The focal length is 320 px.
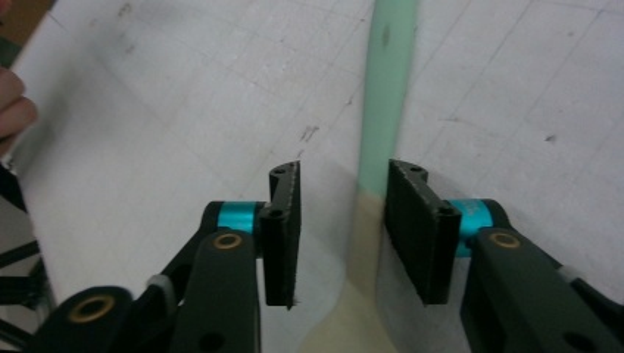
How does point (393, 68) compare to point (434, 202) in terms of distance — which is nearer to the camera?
point (434, 202)

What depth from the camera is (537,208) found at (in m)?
0.089

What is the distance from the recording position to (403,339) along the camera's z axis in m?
0.095

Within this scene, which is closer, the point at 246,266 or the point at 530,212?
the point at 246,266

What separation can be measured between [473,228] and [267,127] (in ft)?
0.332

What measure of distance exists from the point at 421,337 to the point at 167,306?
0.071 metres

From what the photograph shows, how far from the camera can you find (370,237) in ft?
0.357

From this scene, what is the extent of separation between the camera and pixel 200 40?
0.198 meters

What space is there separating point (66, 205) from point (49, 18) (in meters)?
0.285

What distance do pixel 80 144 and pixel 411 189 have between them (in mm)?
250

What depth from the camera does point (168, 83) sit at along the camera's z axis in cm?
20.1

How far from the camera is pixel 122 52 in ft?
0.808

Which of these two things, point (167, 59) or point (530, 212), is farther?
point (167, 59)

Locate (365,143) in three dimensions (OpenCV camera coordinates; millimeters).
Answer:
(20, -12, 120)

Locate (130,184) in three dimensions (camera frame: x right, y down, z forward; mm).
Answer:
(-107, 5, 188)

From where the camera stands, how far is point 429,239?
2.75 inches

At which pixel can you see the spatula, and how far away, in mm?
(383, 96), 122 mm

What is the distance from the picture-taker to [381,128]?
0.118m
